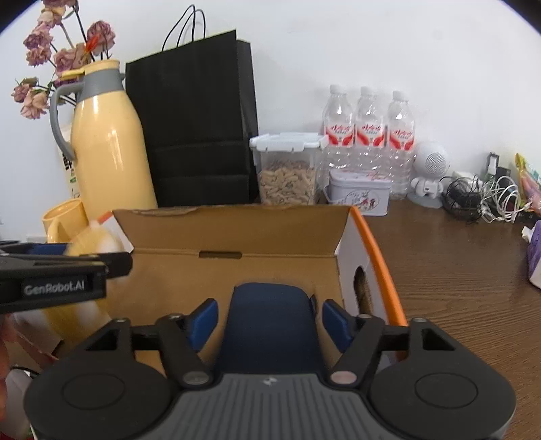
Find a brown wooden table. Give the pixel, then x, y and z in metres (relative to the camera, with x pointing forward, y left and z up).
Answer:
[456, 270], at (0.267, -0.246, -0.036)

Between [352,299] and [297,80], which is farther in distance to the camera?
[297,80]

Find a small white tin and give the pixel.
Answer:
(358, 194)

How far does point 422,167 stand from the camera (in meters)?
0.43

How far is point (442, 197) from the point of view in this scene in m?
0.45

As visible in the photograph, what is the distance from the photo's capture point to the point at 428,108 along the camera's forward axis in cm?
40.3

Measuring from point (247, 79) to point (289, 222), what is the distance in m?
0.28

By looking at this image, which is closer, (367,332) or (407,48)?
(367,332)

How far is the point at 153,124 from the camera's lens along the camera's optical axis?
411mm

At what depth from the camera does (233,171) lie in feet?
1.41

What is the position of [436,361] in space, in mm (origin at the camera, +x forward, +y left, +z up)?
(55, -47, -34)

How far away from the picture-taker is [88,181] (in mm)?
314

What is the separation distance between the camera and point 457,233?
1.145 feet

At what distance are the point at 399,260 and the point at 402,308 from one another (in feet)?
0.30

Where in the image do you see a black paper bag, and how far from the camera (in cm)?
[192,125], 39.9 cm

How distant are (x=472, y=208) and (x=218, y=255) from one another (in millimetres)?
507

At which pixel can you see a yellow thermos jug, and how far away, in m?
(108,145), 0.303 m

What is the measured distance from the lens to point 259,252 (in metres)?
0.32

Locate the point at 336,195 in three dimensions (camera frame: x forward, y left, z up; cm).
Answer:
(40.7, -10.9, 8.1)

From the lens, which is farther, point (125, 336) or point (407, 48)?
point (407, 48)

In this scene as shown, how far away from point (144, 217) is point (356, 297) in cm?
27.6
